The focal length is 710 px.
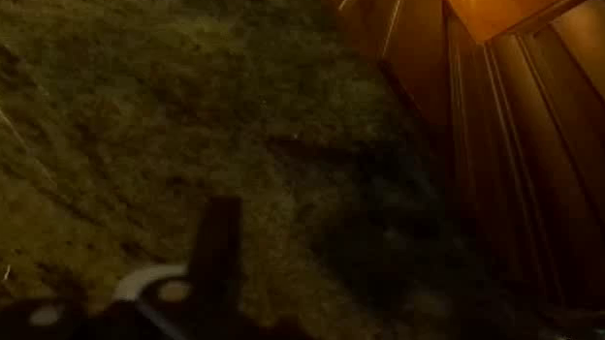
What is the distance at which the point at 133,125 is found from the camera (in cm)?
34.5

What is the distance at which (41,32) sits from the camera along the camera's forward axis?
33.4 centimetres

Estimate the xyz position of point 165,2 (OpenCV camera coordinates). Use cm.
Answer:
(-6.2, -7.6, 31.7)

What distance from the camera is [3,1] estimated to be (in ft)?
1.085

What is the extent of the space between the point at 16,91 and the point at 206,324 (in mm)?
280

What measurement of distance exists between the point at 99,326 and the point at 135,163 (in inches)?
9.68

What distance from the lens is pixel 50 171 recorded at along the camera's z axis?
0.366 m

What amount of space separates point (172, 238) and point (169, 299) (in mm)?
259

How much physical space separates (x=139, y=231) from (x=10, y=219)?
0.243 feet

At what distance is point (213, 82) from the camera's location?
0.329m

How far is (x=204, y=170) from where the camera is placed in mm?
348

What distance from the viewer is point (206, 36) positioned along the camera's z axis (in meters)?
0.320

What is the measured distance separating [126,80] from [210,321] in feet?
0.807

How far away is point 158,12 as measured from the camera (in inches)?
12.57

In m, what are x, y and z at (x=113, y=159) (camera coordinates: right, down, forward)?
(-0.095, -0.005, 0.355)

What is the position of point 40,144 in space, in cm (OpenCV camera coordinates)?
(-13.4, -1.3, 36.0)

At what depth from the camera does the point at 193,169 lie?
1.147ft

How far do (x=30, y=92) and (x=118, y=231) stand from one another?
3.29 inches
